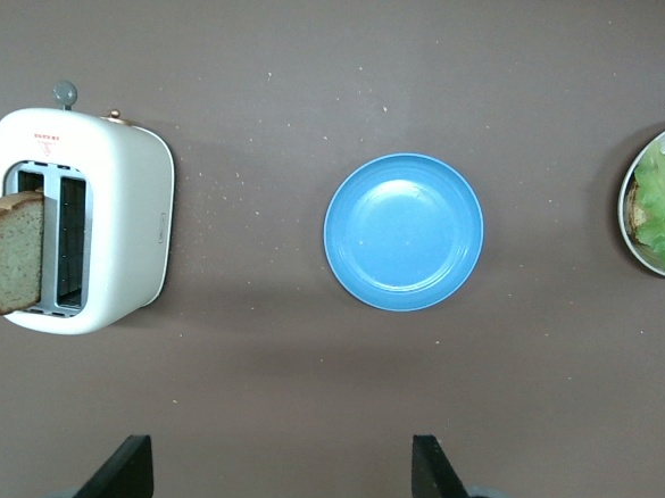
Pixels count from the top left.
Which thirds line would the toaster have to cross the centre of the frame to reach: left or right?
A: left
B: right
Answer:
B
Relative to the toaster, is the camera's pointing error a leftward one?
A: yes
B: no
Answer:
B
